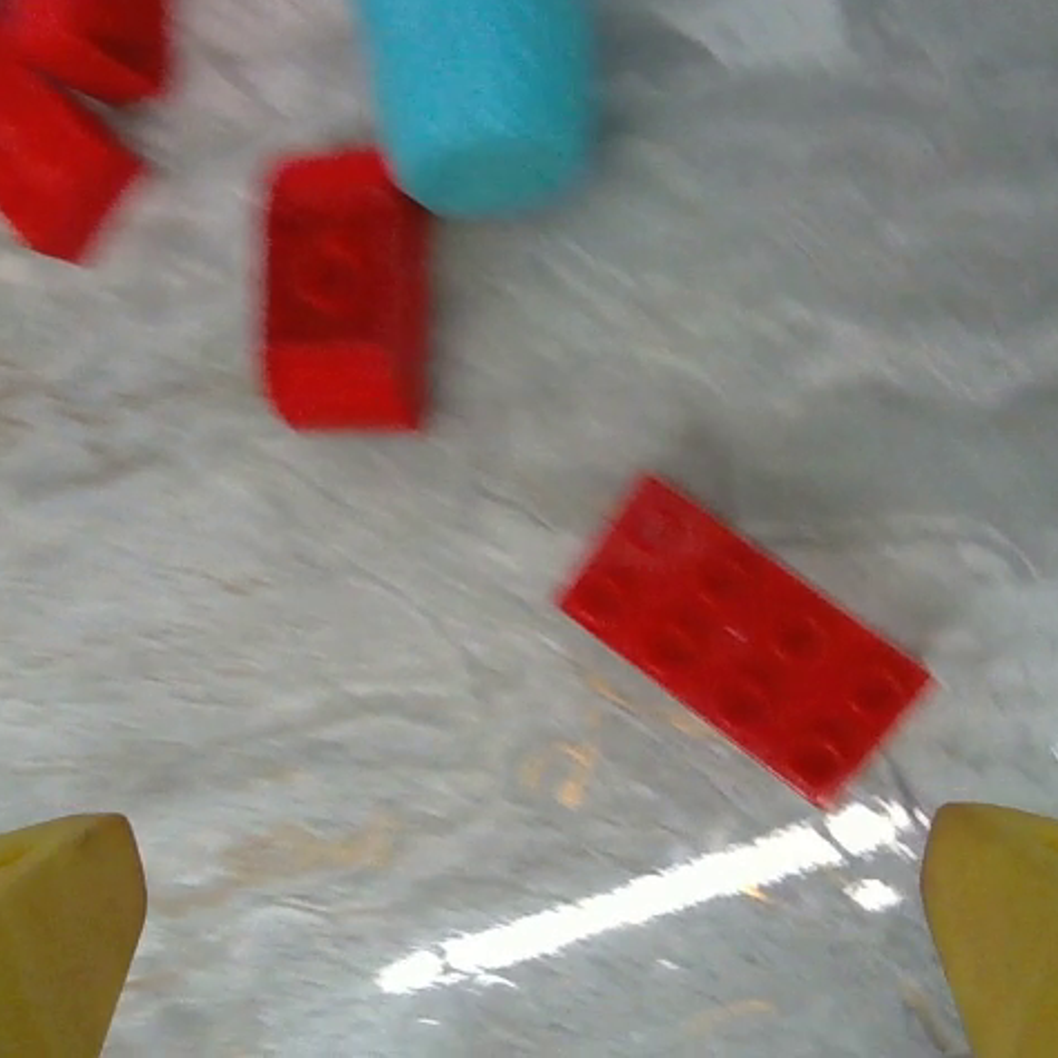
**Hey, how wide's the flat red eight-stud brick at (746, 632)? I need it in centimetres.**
3.1 centimetres

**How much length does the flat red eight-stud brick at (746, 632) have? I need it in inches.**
2.5 inches

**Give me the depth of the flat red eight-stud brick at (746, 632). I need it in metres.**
0.158 metres

